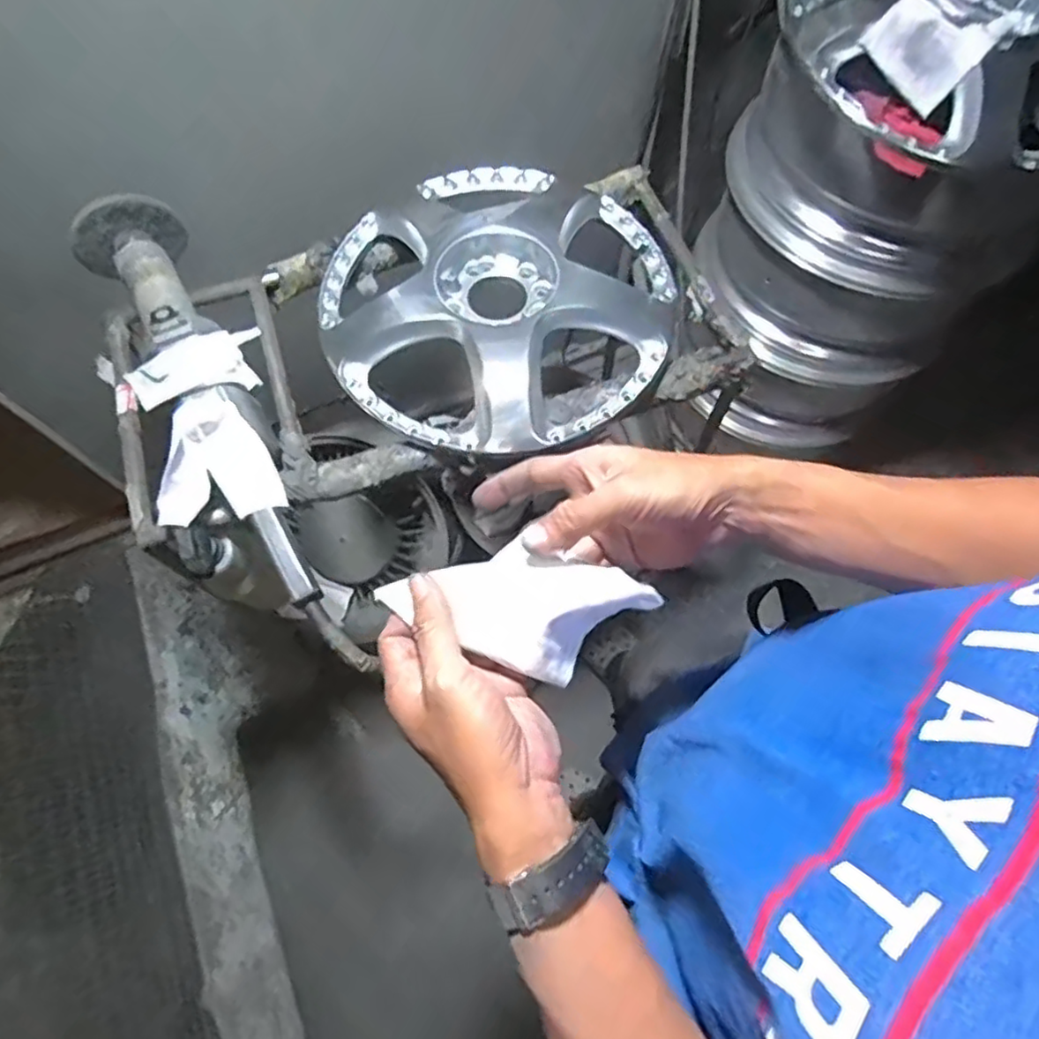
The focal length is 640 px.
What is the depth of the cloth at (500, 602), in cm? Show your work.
Edge pixels: (374, 593), (663, 602)
Actual size ≈ 18.2 cm
Size in pixels = √((663 - 374)² + (602 - 593)²) = 289 px
Depth = focal length · actual size / size in pixels = 640 · 18.2 / 289 = 40.3 cm
